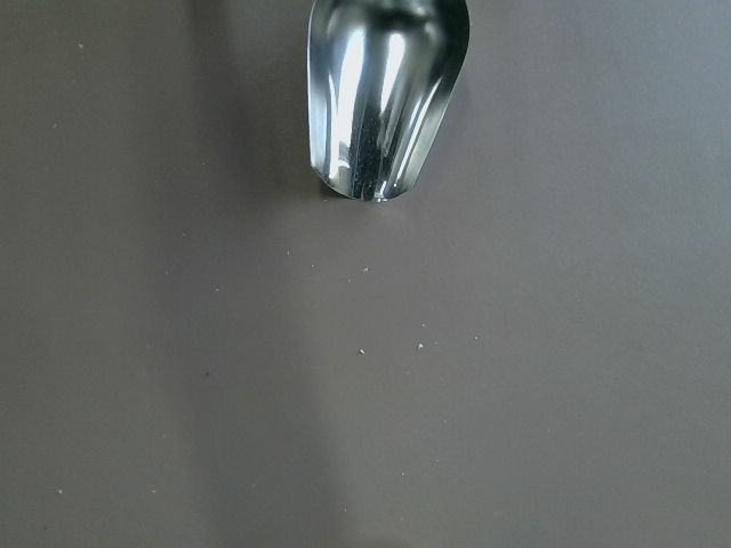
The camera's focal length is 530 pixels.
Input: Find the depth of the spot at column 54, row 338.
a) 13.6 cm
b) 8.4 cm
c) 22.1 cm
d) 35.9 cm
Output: d) 35.9 cm
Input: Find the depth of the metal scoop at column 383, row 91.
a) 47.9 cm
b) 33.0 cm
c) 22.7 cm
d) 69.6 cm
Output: b) 33.0 cm
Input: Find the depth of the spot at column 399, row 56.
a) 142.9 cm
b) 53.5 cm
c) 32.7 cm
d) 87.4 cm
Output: c) 32.7 cm
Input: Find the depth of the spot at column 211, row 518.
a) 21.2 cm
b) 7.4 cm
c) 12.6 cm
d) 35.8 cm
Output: d) 35.8 cm
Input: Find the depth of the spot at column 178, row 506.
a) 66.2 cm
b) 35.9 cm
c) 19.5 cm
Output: b) 35.9 cm
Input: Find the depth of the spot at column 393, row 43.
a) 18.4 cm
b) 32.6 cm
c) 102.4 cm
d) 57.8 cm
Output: b) 32.6 cm
